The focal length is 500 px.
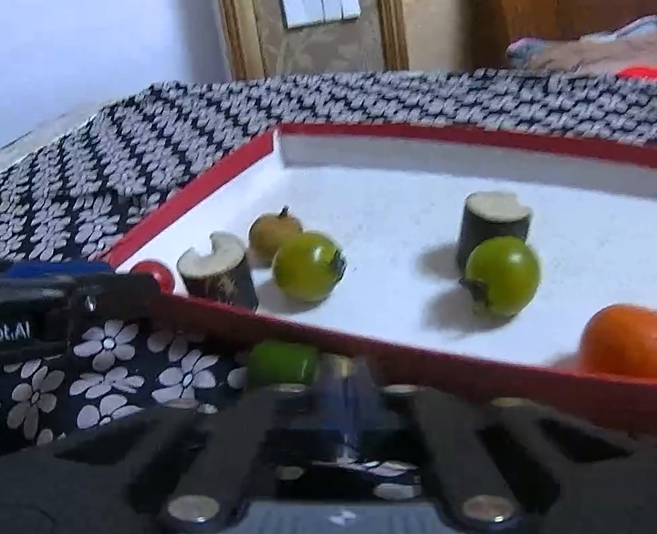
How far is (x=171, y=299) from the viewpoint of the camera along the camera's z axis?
22.8 cm

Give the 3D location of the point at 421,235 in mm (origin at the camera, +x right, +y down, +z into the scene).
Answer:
(53, -18, 287)

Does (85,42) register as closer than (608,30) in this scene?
Yes

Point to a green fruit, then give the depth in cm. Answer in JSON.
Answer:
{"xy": [282, 363], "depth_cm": 17.2}

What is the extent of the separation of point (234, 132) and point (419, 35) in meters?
0.833

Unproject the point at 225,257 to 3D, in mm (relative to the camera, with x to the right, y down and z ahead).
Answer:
(-49, -4, 236)

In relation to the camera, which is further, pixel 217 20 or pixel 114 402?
pixel 217 20

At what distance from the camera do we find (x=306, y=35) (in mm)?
1027

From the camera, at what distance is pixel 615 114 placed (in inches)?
16.97

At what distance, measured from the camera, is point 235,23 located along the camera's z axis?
94.8 cm

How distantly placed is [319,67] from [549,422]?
3.624 feet

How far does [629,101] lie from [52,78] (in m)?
1.081

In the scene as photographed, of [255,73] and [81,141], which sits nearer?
[81,141]

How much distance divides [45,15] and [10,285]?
1051mm

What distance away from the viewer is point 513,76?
0.555 metres

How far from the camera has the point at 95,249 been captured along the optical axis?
0.340m

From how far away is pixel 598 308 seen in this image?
212mm

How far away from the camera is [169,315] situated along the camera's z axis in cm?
24.2
